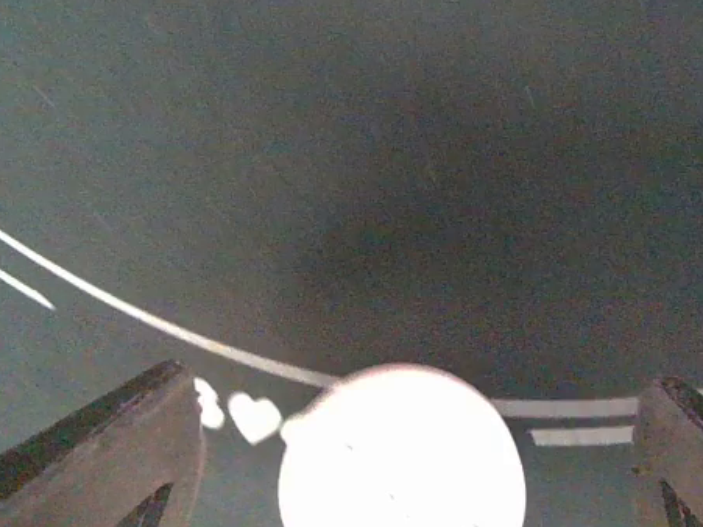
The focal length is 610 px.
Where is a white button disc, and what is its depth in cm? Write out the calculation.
Location: (401, 474)
Edge pixels: (281, 464), (521, 464)
Apparent size = 521 - 281 = 240 px
True size: about 4.7 cm
Depth = focal length * true size / apparent size = 610 * 4.7 / 240 = 11.9 cm
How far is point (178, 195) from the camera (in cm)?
11.8
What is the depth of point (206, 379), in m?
0.119
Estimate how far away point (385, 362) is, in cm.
12.0
